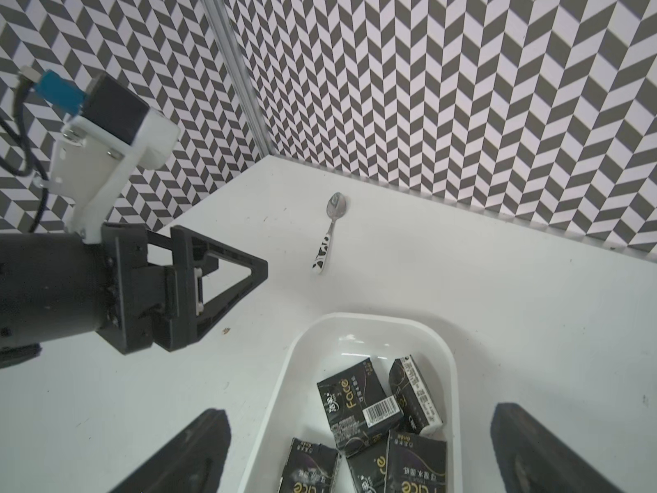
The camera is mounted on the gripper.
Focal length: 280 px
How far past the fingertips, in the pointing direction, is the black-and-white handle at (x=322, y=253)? Approx. 335 mm.
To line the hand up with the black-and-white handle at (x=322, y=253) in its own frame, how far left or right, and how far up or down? Left by 25 mm, down by 110 mm.
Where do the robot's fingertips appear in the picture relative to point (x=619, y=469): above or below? Above.
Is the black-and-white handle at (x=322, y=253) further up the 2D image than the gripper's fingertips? Yes.
